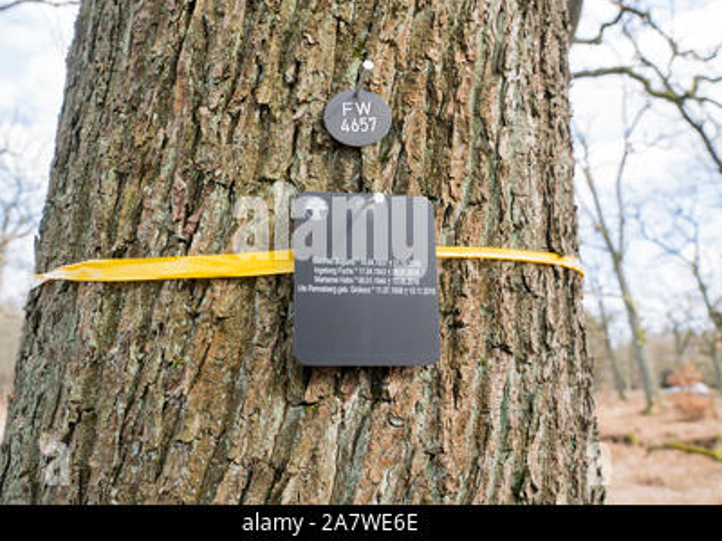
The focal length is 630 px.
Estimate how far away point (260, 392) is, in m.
0.427
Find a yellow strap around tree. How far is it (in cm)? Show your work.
Position in the image: (253, 264)
Opposite edges: (42, 275), (573, 258)
Size in the image = √((573 − 42)² + (275 − 258)²) = 531 px
Physical size ≈ 37.6 cm
Distance from the camera = focal length × physical size ÷ size in the image = 630 × 37.6 ÷ 531 = 44.6 cm
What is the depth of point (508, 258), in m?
0.476
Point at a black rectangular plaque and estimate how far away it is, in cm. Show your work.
Position in the image: (365, 280)
Opposite edges: (354, 195), (374, 365)
Size in the image = √((374 − 354)² + (365 − 195)²) = 171 px
Physical size ≈ 12.1 cm
Distance from the camera = focal length × physical size ÷ size in the image = 630 × 12.1 ÷ 171 = 44.6 cm
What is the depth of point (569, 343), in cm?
49.6
